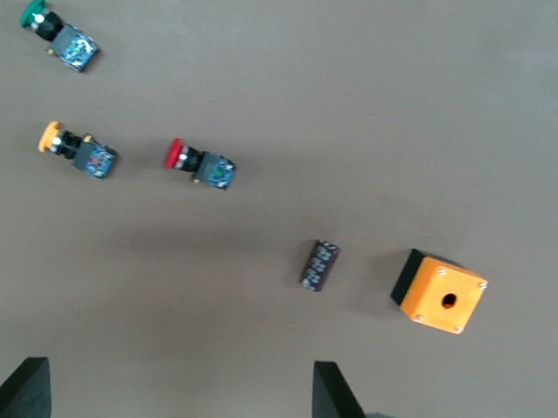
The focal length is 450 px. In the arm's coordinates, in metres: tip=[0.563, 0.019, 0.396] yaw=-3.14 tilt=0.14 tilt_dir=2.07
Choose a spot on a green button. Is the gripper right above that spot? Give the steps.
Green button: at (56, 33)
Spot straight below the gripper: (180, 180)
Gap right in the picture ≈ -0.129 m
Gap up in the picture ≈ 0.166 m
Picture right, in the arm's axes = (cos(yaw), sin(yaw)) = (cos(-3.14), sin(-3.14)) = (-1.000, -0.002)
Picture up, in the arm's axes = (-sin(yaw), cos(yaw)) = (0.002, -1.000)
Move = gap right × picture right + gap up × picture up = -0.129 × (-1.000, -0.002) + 0.166 × (0.002, -1.000) = (0.129, -0.166) m
Target = tip + move = (0.563, 0.019) + (0.129, -0.166) = (0.692, -0.147) m
Length of the move = √(0.129² + (-0.166)²) = 0.210 m
Lined up (within 0.02 m)? 0.210 ≥ 0.02, so no
